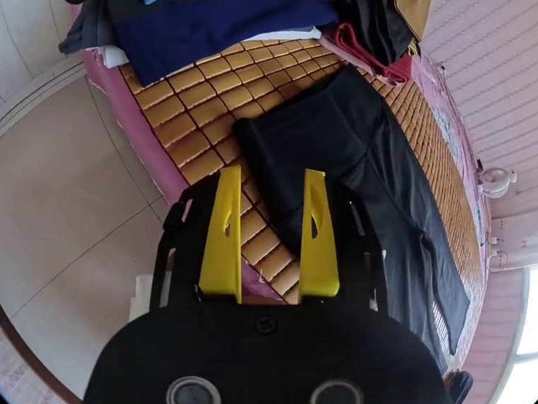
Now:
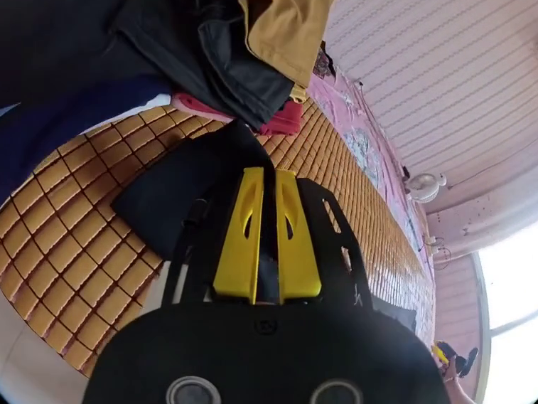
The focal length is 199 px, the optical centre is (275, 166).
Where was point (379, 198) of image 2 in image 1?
[458, 175]
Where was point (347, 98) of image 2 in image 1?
[432, 78]
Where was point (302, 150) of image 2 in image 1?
[404, 103]
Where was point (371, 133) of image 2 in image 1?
[452, 116]
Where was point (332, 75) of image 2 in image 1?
[418, 55]
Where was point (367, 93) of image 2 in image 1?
[448, 78]
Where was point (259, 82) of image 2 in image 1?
[396, 27]
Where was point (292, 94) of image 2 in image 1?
[409, 46]
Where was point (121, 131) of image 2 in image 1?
[286, 46]
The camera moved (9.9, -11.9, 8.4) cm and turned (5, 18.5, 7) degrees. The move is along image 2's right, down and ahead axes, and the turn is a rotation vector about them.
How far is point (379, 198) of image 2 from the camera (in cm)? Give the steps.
Same point in image 1: (458, 175)
Lens distortion: too large to triangulate
Estimated depth ≈ 78.5 cm
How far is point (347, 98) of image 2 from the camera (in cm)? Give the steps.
Same point in image 1: (432, 78)
Lens distortion: too large to triangulate
Estimated depth ≈ 113.4 cm
